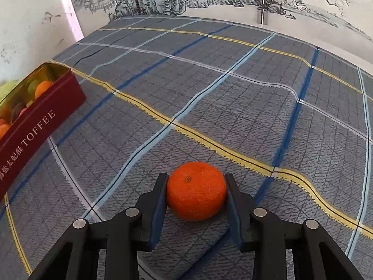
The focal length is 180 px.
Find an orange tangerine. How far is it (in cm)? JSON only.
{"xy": [196, 191], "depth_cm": 9.7}
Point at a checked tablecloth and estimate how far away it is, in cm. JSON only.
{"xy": [252, 108], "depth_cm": 17.4}
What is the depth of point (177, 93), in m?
0.203
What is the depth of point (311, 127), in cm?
15.3
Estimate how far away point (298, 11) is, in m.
0.385
